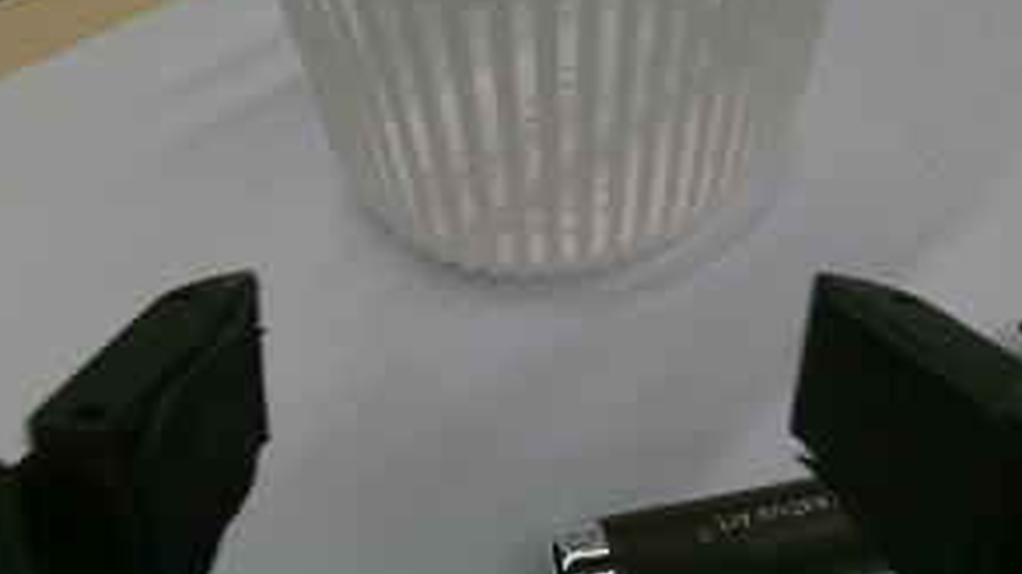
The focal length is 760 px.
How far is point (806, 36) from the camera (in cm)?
16.2
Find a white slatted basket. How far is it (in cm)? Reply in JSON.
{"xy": [558, 47], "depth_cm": 12.5}
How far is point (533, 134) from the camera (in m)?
0.146
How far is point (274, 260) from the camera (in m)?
0.197
